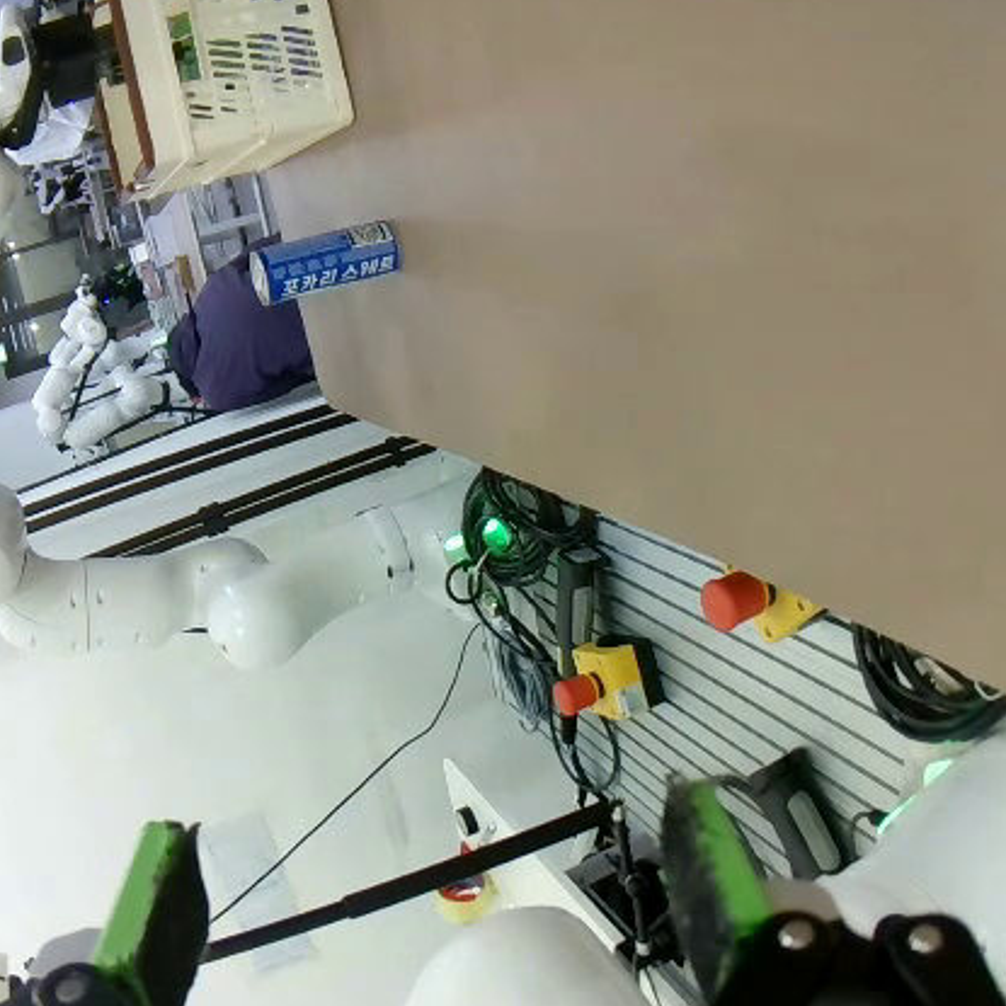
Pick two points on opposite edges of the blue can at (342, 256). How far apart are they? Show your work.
Actual size ≈ 14.0 cm
Edges: (252, 280), (397, 242)
Size in the image = √((397 − 252)² + (280 − 242)²) = 150 px
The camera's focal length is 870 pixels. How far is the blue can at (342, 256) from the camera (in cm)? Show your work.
Distance from the camera = focal length × actual size ÷ size in the image = 870 × 14.0 ÷ 150 = 81.2 cm
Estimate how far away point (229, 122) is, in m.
0.704
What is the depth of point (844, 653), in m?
0.606
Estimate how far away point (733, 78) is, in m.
0.348
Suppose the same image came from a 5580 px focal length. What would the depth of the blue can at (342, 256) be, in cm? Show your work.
Distance from the camera = focal length × actual size ÷ size in the image = 5580 × 14.0 ÷ 150 = 520.8 cm
